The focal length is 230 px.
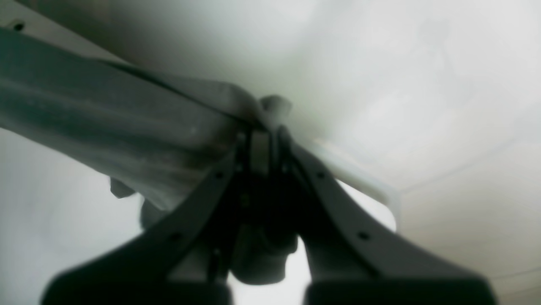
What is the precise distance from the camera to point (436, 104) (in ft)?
1.636

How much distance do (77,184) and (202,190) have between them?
1.709 feet

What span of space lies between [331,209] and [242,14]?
54.0cm

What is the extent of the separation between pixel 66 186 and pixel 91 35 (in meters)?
0.496

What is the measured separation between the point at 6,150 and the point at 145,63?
413 mm

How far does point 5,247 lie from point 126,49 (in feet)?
1.913

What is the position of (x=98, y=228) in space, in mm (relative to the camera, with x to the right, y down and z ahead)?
(-319, 139, 425)

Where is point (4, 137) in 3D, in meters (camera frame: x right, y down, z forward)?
(-0.528, -0.030, 0.448)

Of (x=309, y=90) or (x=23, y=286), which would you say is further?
(x=309, y=90)

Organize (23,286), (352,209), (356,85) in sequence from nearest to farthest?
(352,209), (23,286), (356,85)

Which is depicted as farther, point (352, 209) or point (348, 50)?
point (348, 50)

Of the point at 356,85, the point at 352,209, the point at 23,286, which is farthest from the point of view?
the point at 356,85

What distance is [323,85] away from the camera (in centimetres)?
55.7

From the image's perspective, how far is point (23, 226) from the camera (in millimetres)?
394

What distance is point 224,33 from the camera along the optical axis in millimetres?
545

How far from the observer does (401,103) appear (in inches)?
20.71

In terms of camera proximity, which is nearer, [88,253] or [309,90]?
[88,253]

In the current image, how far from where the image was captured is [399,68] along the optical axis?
47.0 centimetres

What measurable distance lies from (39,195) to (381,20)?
70.5cm

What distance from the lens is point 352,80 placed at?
1.716 ft

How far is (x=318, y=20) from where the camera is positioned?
1.489ft

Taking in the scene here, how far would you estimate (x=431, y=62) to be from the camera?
0.442 m

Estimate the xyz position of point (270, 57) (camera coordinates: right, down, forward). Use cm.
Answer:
(-0.2, -22.6, 55.1)
